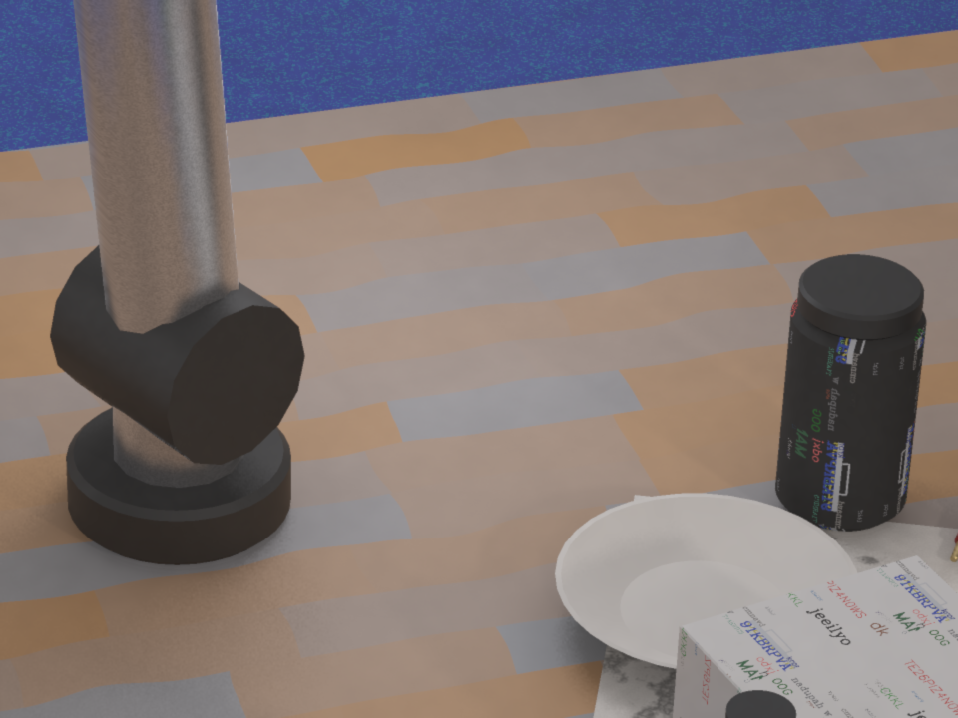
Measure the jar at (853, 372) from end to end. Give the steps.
True size ≈ 14.8 cm
Endpoints: (839, 530), (864, 255)
Size in pixels = √((864 − 839)² + (530 − 255)²) = 276 px
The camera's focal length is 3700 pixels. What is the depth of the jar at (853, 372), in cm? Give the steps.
Depth = focal length × true size / size in pixels = 3700 × 14.8 / 276 = 198.4 cm
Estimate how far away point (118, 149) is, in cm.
182.0
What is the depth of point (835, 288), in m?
1.923
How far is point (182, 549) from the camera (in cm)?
192.5
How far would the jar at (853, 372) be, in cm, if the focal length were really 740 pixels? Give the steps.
Depth = focal length × true size / size in pixels = 740 × 14.8 / 276 = 39.7 cm
